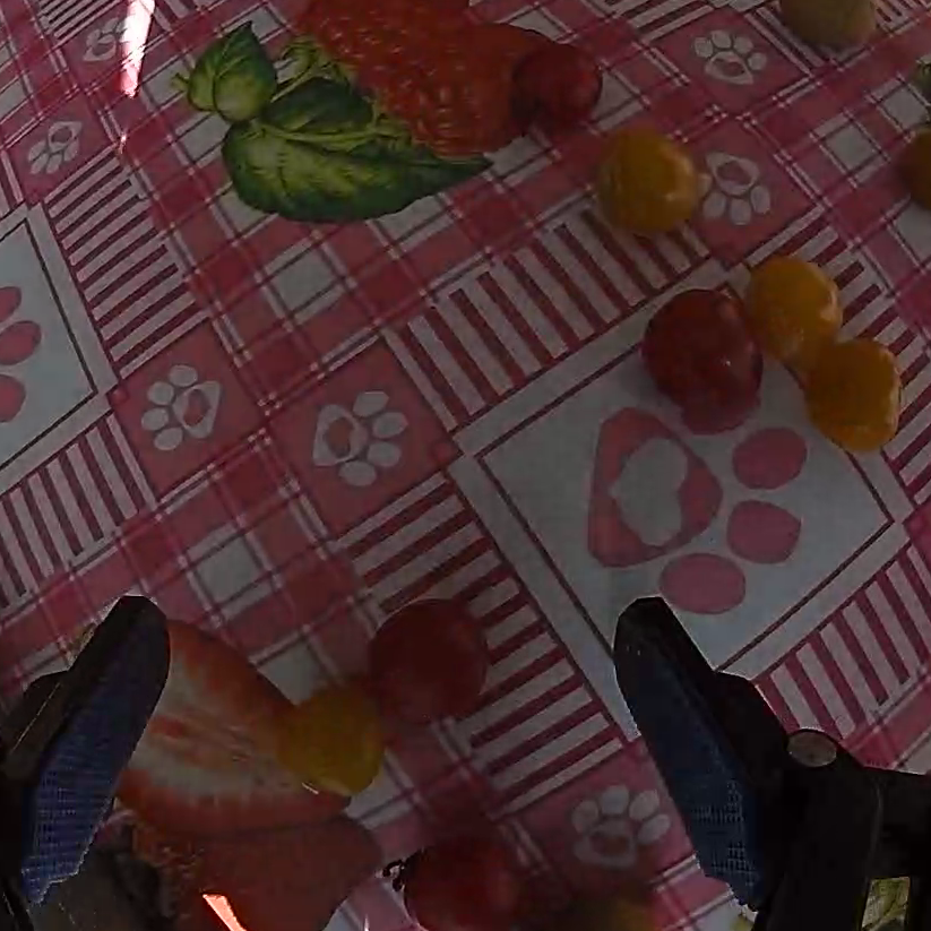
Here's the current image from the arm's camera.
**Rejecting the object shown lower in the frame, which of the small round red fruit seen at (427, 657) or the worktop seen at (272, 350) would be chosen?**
the worktop

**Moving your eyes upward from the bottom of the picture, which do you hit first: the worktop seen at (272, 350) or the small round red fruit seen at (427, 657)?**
the small round red fruit

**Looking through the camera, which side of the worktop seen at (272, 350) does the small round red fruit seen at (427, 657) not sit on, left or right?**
left

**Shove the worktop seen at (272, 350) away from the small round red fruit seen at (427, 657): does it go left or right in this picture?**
left

